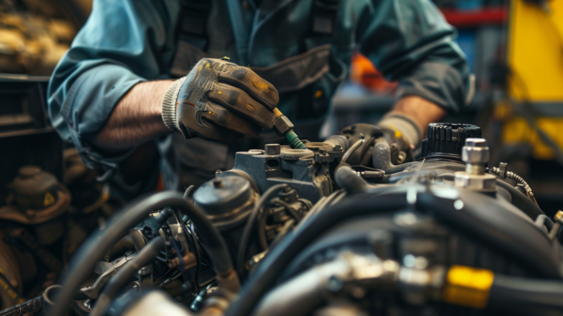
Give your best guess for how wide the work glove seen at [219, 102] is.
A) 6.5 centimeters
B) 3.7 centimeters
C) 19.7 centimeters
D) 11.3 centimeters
D
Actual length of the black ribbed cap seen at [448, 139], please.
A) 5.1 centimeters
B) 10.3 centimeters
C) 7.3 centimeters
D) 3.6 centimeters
C
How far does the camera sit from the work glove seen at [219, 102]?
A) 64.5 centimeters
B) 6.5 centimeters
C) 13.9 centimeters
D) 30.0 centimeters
A
